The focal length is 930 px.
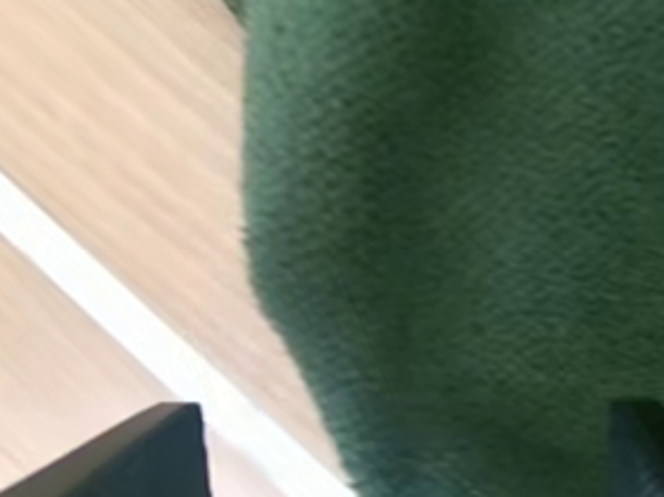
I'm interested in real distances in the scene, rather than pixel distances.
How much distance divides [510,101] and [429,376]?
48 millimetres

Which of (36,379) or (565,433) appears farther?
(36,379)

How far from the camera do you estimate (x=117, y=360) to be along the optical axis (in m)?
0.230

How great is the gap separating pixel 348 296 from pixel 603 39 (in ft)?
0.196

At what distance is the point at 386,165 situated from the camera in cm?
15.0

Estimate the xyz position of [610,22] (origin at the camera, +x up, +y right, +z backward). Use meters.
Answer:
(0.037, 0.046, -0.146)

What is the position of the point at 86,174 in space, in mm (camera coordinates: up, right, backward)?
(17, -55, -224)

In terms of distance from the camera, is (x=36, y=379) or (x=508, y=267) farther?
(x=36, y=379)

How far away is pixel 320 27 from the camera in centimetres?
14.7

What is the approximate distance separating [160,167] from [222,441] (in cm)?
6.4

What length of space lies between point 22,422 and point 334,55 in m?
0.146

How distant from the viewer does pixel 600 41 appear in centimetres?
14.7

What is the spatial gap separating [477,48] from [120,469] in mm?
86

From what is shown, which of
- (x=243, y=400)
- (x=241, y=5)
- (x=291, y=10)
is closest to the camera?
(x=291, y=10)

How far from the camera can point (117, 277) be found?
226mm

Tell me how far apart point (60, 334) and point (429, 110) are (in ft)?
0.409

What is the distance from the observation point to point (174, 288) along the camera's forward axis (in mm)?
219

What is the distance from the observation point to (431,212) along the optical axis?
15.4 cm

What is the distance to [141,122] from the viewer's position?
21.4 cm

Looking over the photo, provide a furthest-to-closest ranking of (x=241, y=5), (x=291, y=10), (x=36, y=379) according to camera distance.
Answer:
(x=36, y=379)
(x=241, y=5)
(x=291, y=10)

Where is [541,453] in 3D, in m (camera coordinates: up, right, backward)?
(-0.035, 0.036, -0.155)

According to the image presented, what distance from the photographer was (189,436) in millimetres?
119
